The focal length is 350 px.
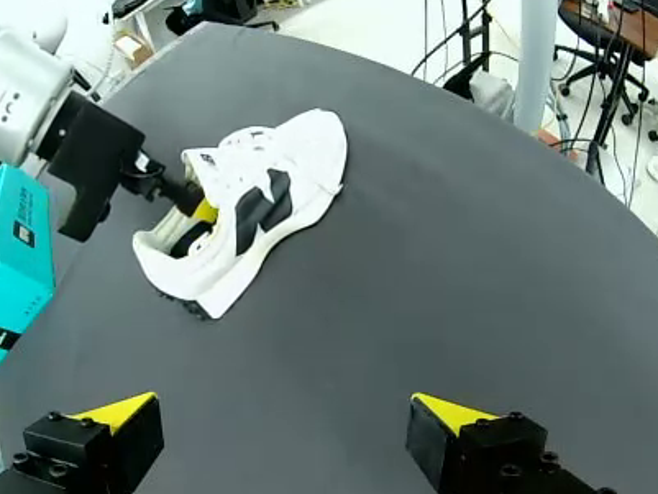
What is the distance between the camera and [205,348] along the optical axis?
0.348 metres

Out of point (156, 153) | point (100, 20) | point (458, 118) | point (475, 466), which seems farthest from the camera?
point (100, 20)

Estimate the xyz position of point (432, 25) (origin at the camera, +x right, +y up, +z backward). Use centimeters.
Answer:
(75.2, 151.5, -195.4)

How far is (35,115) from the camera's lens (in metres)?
0.164

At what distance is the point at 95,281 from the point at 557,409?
0.613 metres

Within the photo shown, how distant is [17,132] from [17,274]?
1.294ft

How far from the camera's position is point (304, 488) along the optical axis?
254mm

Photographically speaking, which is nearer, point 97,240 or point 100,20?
point 97,240

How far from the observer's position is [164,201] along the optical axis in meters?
0.490

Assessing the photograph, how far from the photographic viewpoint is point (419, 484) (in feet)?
0.774

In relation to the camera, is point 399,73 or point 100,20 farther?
point 100,20

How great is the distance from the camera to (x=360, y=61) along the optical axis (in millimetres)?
542

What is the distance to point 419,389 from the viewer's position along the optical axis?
0.278 m

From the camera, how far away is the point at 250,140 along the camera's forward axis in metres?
0.345

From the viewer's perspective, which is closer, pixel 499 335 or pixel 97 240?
pixel 499 335

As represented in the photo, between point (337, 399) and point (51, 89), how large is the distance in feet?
1.136

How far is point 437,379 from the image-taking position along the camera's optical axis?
10.99 inches

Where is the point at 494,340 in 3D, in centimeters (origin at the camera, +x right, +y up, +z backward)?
(15.3, -8.2, -28.2)

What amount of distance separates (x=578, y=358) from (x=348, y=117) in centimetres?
41.2

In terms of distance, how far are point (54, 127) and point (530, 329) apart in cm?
43.4

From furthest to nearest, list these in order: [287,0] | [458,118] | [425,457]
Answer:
1. [287,0]
2. [458,118]
3. [425,457]

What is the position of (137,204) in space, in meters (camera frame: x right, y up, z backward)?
(-0.314, 0.075, -0.508)

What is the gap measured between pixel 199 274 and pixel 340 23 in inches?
100.43
